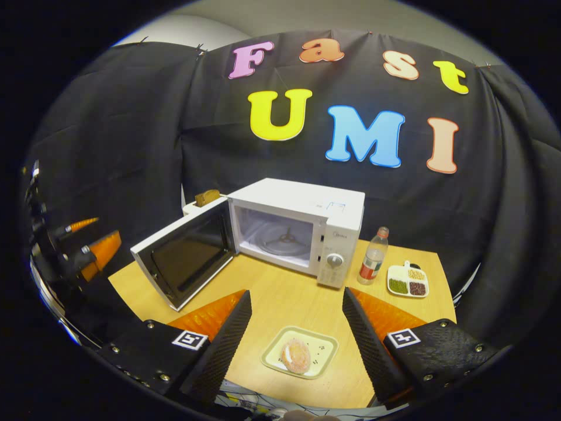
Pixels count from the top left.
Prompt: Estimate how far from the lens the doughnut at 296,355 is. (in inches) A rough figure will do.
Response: The distance between the lens and the doughnut at 296,355 is 12 inches.

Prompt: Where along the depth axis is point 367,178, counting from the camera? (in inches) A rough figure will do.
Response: Point 367,178 lies at roughly 30 inches from the camera.

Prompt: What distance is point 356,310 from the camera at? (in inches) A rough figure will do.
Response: Measured from the camera, point 356,310 is 4 inches away.

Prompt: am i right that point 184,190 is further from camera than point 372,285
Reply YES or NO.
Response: YES.

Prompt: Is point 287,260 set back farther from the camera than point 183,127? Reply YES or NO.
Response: NO.

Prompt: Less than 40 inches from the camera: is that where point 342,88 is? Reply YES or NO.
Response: YES.

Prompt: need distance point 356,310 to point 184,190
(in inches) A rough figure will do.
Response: Point 356,310 and point 184,190 sit about 45 inches from each other.

